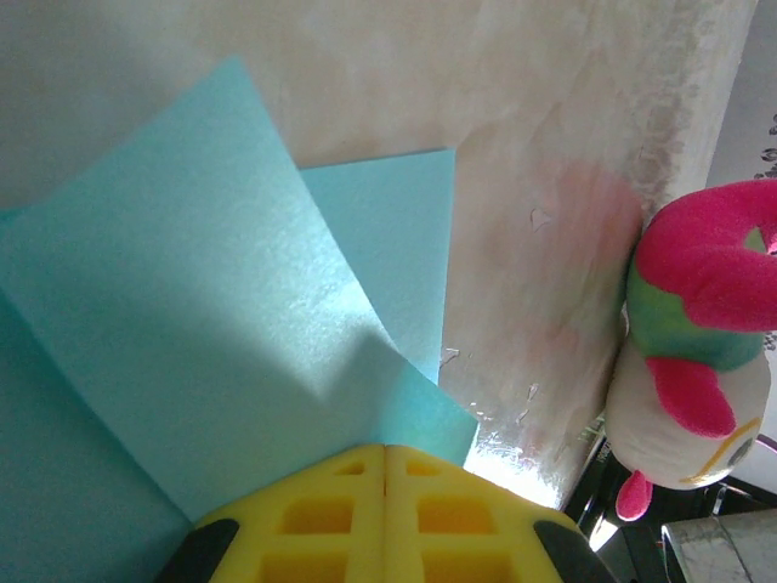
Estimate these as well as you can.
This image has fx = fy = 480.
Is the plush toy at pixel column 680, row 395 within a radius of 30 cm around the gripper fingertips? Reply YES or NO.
YES

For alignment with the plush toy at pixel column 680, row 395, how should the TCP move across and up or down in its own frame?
15.5 cm right / 8.3 cm down

